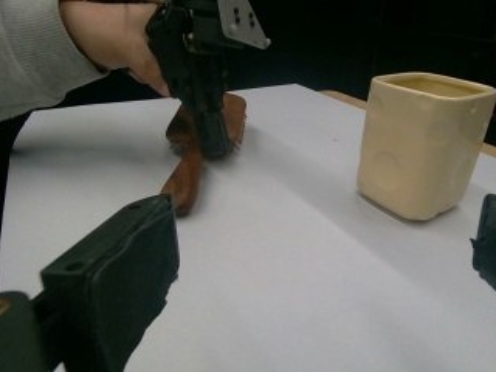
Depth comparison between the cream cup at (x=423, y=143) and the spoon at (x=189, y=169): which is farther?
The spoon.
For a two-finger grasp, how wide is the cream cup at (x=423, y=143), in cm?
9.7 centimetres.
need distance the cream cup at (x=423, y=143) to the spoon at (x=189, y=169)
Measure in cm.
19.9 centimetres.
